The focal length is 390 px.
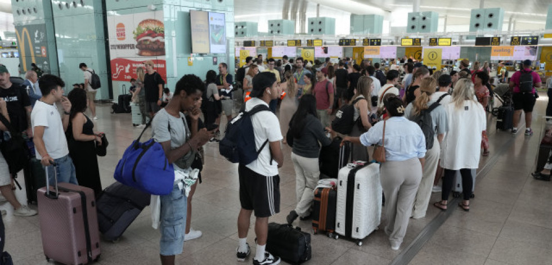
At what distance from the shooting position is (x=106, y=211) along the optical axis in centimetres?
385

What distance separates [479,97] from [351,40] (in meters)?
11.1

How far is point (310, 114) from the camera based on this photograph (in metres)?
4.25

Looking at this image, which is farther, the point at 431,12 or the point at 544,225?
the point at 431,12

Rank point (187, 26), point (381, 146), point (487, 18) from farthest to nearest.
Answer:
point (487, 18), point (187, 26), point (381, 146)

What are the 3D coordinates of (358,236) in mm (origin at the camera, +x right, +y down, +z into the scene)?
(811, 1021, 3867)

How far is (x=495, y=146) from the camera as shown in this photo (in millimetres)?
8391

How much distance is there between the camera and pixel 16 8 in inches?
662

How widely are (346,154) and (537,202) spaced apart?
280 cm

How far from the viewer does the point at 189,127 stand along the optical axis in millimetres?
3578

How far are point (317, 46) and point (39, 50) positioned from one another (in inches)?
492

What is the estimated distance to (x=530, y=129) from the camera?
9.62 metres

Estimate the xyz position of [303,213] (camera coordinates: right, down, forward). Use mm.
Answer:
(303, 909, 4426)

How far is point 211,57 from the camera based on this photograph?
1239cm

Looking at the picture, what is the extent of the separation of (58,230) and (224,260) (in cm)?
144

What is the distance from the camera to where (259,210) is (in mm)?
3209

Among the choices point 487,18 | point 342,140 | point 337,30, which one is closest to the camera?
point 342,140

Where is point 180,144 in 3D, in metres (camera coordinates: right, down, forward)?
(-0.76, 0.10, 3.15)

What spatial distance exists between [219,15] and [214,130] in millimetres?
9993

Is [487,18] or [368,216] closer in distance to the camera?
[368,216]

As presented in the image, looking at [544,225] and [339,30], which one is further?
[339,30]

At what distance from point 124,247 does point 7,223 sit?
5.30ft

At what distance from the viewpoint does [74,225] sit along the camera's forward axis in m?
3.29
